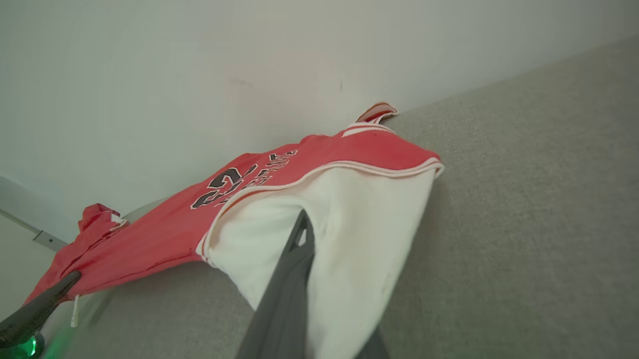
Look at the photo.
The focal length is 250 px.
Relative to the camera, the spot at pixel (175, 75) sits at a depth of 0.447 m.
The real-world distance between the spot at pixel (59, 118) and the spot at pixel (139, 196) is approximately 0.282 m.
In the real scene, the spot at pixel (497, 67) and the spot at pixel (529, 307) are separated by 0.379 m, point to point.
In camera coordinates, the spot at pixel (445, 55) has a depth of 0.347 m.
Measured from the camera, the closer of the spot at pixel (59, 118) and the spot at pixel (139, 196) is the spot at pixel (59, 118).
